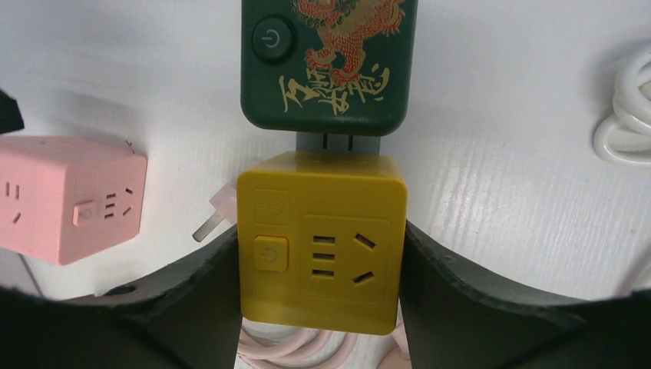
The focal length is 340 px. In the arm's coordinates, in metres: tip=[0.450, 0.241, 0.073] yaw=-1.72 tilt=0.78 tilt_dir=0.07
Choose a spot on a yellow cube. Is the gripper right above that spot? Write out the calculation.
Yellow cube: pixel (322, 224)
Going straight down, the gripper lands at: (322, 222)
Error right in the image: about 0.010 m
Error up in the image: about 0.011 m
Image right, in the arm's axes = (cos(yaw), sin(yaw)) = (cos(-1.72), sin(-1.72)) = (-0.149, -0.989)
Image up, in the arm's axes = (-sin(yaw), cos(yaw)) = (0.989, -0.149)
Move = error right * image right + error up * image up = 0.010 * (-0.149, -0.989) + 0.011 * (0.989, -0.149) = (0.009, -0.012) m
Goal = tip + move = (0.450, 0.241) + (0.009, -0.012) = (0.459, 0.229) m
Distance to move = sqrt(0.009^2 + (-0.012)^2) = 0.015 m
Lined up (within 0.02 m)? 0.015 < 0.02, so yes
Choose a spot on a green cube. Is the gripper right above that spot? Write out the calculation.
Green cube: pixel (328, 61)
Going straight down, the gripper lands at: (322, 222)
Error right in the image: about 0.010 m
Error up in the image: about 0.061 m
Image right, in the arm's axes = (cos(yaw), sin(yaw)) = (cos(-1.72), sin(-1.72)) = (-0.149, -0.989)
Image up, in the arm's axes = (-sin(yaw), cos(yaw)) = (0.989, -0.149)
Move = error right * image right + error up * image up = 0.010 * (-0.149, -0.989) + 0.061 * (0.989, -0.149) = (0.059, -0.019) m
Goal = tip + move = (0.450, 0.241) + (0.059, -0.019) = (0.509, 0.222) m
Distance to move = sqrt(0.059^2 + (-0.019)^2) = 0.062 m
Lined up (within 0.02 m)? 0.062 >= 0.02, so no
